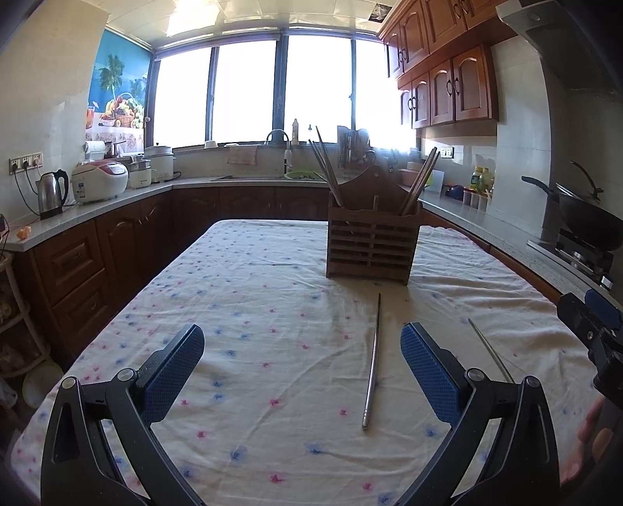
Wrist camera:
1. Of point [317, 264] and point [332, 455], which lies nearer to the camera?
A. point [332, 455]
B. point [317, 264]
A
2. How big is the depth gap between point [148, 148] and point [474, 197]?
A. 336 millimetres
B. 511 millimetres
B
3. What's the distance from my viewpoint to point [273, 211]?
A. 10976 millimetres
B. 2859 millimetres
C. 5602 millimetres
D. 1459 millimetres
D
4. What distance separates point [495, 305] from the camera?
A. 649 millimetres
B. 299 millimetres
B
